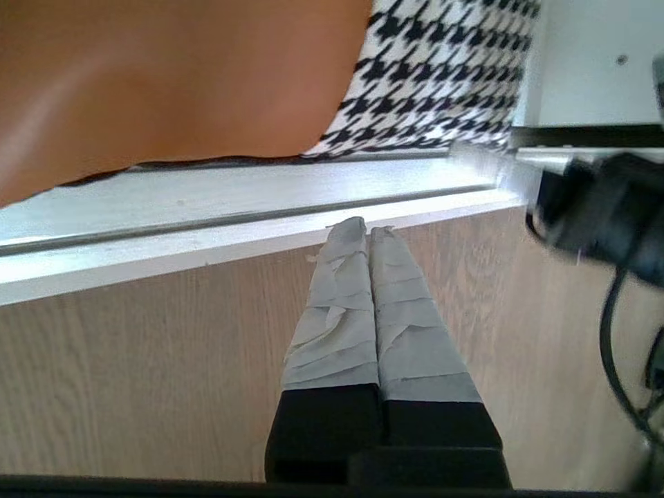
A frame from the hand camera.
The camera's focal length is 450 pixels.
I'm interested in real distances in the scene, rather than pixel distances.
Operator: distance between the spot at pixel x=178, y=112 and the spot at pixel x=127, y=207?
Robot: 11.3 centimeters
Operator: How far do you reckon the spot at pixel x=213, y=238 is from the spot at pixel x=70, y=245?
Robot: 9.9 centimeters
Operator: The spot at pixel x=178, y=112 and the spot at pixel x=127, y=207: which is further from the camera?
Robot: The spot at pixel x=127, y=207
Operator: How far is the spot at pixel x=203, y=48 from me, looking through this camera?
Robot: 20.1 centimeters
Operator: Estimate depth: the spot at pixel x=162, y=178.
Robot: 31.5 centimeters
Operator: Estimate the true distance between the spot at pixel x=46, y=84 and the spot at pixel x=162, y=178.
Robot: 14.4 centimeters
Operator: Can you tell how far the spot at pixel x=213, y=238 is from the camera?
Robot: 34.4 centimeters
Operator: What's the depth to the spot at pixel x=46, y=84?
Robot: 17.2 centimeters
